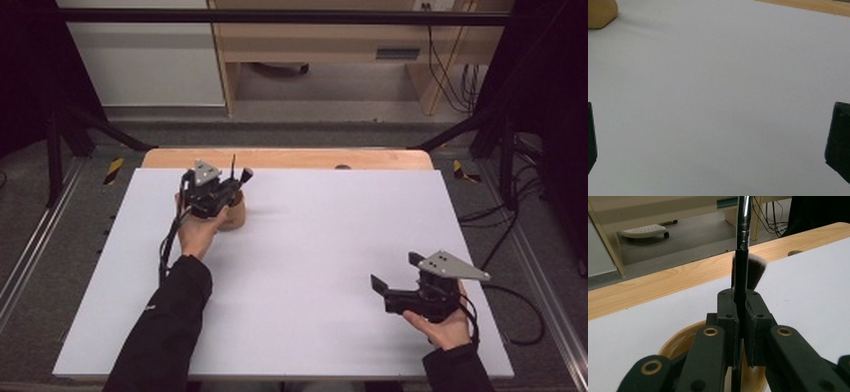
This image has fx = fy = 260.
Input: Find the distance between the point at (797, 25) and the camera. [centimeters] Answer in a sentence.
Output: That's 37.7 cm.
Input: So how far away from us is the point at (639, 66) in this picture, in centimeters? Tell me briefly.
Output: Depth: 30.9 cm.
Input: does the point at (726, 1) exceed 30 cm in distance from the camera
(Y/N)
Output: Y
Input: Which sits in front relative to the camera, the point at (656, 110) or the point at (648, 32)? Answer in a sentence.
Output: It's the point at (656, 110).
